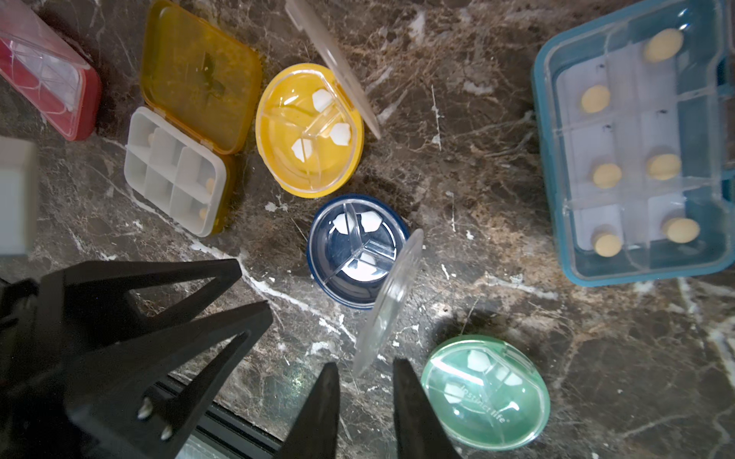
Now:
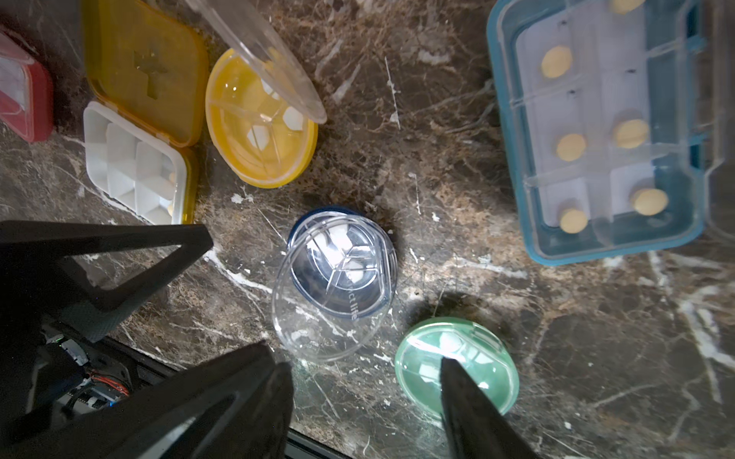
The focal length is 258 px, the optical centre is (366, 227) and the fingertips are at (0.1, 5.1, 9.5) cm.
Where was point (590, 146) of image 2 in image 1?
[625, 176]
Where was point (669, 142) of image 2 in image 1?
[700, 176]
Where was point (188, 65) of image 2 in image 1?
[240, 80]
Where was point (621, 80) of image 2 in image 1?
[654, 119]
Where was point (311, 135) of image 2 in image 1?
[357, 150]
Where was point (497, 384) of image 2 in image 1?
[527, 407]
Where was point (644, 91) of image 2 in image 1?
[675, 130]
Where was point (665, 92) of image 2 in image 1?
[696, 132]
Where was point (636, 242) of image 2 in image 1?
[670, 267]
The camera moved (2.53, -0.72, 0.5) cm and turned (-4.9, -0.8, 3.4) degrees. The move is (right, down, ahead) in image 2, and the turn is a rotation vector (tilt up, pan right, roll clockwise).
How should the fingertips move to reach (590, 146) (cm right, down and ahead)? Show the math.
In image 1: (625, 176)
Lens distortion: small
Corrected for the turn = (625, 176) rotated by (4.9, 0.8, -3.4) degrees = (634, 136)
Parallax in x = 634 − 590 = 44 px
Pixels from centre = 634 − 366 = 268 px
Depth = (focal length × move right − pixels from centre × move ahead) ÷ parallax = (258 × 2.53 − 268 × 0.5) ÷ 44 = (652.74 − 134) ÷ 44 = 518.74 ÷ 44 = 11.8 cm
Right of the camera ≈ 10.3 cm
Down from the camera ≈ -3.5 cm
From the fingertips = (right, down, depth) − fingertips = (10.3, -3.5, 11.8) − (0.1, 5.1, 9.5) = (10.2, -8.6, 2.3) cm
Between the fingers? no
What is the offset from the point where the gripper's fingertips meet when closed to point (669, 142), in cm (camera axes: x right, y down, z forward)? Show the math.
In image 1: (700, 176)
Lens distortion: small
Corrected for the turn = (700, 176) rotated by (4.9, 0.8, -3.4) degrees = (714, 131)
Parallax in x = 714 − 669 = 45 px
Pixels from centre = 714 − 366 = 348 px
Depth = (focal length × move right − pixels from centre × move ahead) ÷ parallax = (258 × 2.53 − 348 × 0.5) ÷ 45 = (652.74 − 174) ÷ 45 = 478.74 ÷ 45 = 10.6 cm
Right of the camera ≈ 12.6 cm
Down from the camera ≈ -3.3 cm
From the fingertips = (right, down, depth) − fingertips = (12.6, -3.3, 10.6) − (0.1, 5.1, 9.5) = (12.5, -8.4, 1.1) cm
Between the fingers? no
